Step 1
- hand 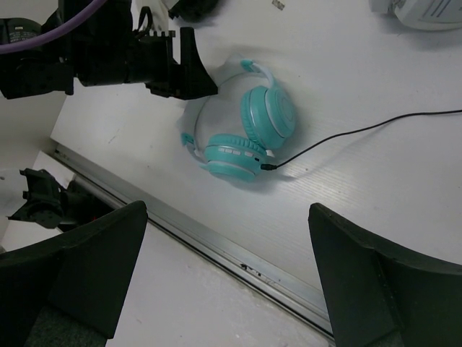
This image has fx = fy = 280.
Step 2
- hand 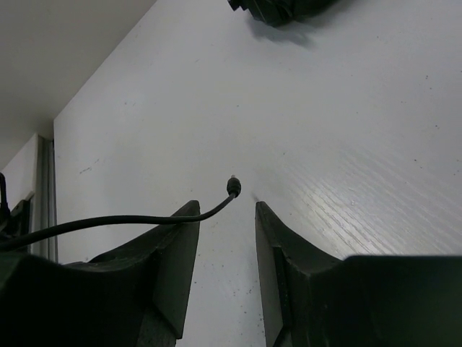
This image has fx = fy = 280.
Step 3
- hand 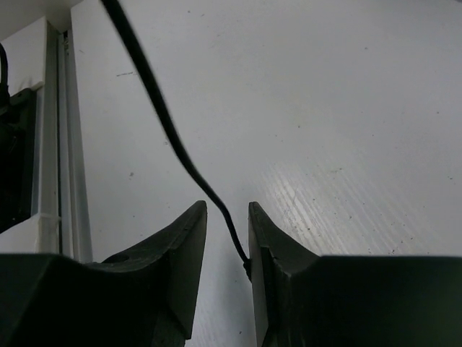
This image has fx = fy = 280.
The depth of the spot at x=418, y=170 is 164 mm.
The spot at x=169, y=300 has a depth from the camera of 71 mm.
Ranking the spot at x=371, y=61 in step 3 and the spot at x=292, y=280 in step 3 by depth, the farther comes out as the spot at x=371, y=61 in step 3.
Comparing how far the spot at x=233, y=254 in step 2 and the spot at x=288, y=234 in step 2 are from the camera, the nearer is the spot at x=288, y=234 in step 2.
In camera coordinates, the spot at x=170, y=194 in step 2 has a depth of 256 mm.
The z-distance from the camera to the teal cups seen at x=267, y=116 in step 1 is 352 mm.
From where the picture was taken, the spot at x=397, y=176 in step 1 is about 330 mm away.
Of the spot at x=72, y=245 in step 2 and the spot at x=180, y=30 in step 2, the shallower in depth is the spot at x=72, y=245 in step 2.
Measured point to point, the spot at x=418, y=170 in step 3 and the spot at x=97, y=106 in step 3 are 299 mm apart.
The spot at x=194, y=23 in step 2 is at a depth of 394 mm.
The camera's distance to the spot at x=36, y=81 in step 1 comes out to 302 mm.
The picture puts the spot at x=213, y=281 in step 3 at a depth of 172 mm.
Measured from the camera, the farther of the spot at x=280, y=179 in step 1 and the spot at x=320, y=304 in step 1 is the spot at x=280, y=179 in step 1.
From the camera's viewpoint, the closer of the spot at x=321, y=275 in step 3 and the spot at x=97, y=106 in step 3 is the spot at x=321, y=275 in step 3.
